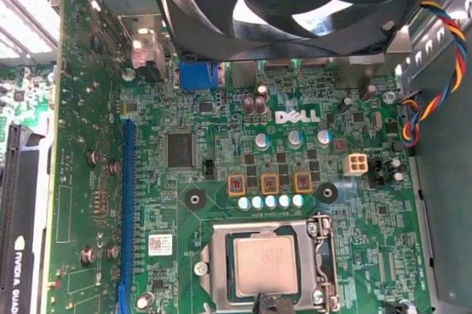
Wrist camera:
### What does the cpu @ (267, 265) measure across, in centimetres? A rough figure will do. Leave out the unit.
3

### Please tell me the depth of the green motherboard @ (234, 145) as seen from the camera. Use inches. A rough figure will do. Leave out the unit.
8

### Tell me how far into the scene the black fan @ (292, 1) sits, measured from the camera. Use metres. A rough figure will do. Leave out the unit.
0.12

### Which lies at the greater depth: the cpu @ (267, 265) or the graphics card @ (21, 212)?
cpu

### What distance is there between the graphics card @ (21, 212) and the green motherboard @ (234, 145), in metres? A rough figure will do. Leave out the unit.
0.11

